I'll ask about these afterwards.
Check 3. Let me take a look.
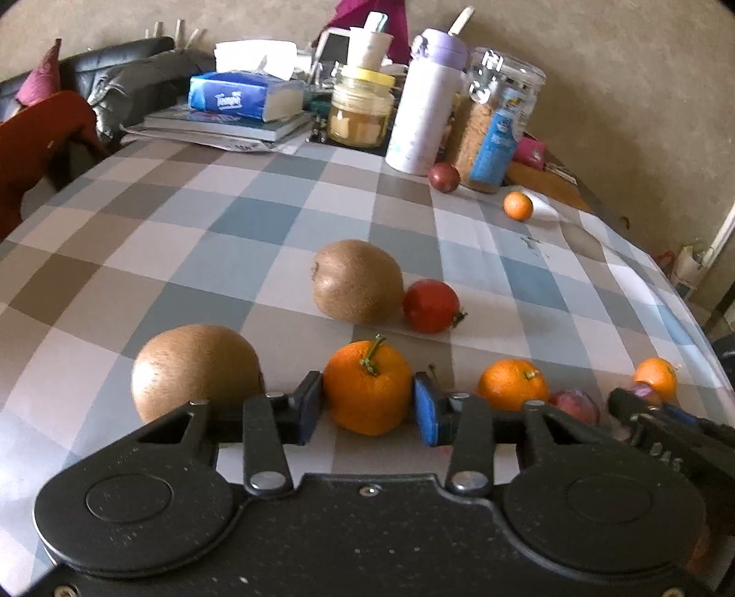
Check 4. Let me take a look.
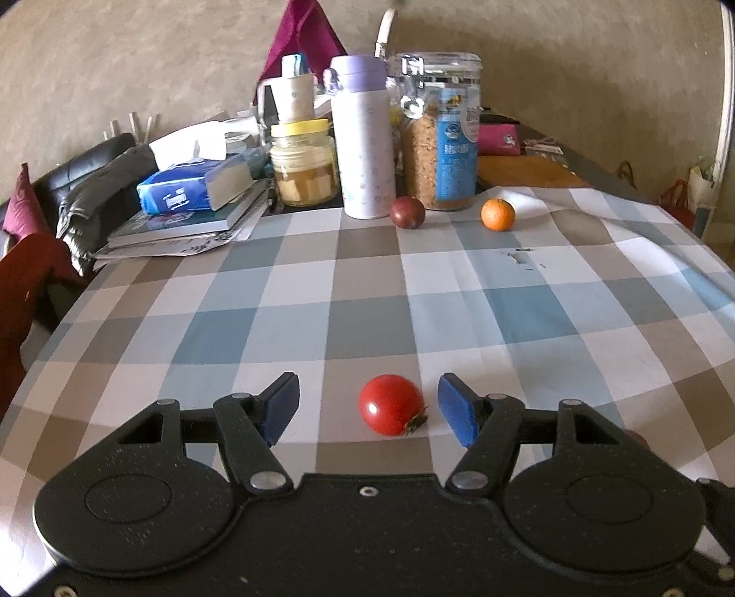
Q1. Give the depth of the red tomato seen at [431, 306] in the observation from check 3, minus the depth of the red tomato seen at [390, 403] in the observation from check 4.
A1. 1.3 inches

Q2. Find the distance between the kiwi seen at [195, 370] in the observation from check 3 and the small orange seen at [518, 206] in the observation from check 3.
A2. about 15.3 inches

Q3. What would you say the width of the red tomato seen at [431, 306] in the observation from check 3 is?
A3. about 1.4 inches

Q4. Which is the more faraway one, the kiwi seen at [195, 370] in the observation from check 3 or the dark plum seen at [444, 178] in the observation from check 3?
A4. the dark plum

